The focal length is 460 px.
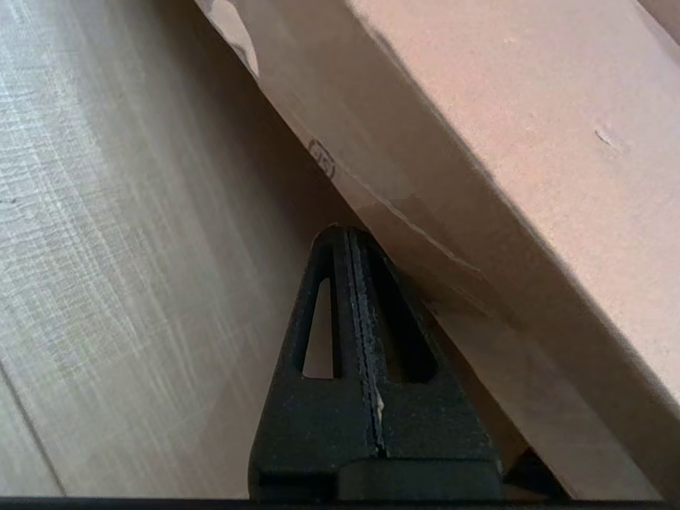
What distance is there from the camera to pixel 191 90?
177 millimetres

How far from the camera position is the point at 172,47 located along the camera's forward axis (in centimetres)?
17.3

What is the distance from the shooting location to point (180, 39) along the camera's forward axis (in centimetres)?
17.7

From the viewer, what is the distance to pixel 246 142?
0.628 feet

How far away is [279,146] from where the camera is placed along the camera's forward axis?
0.661 feet

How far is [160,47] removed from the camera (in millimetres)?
170

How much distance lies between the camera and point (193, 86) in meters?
0.177
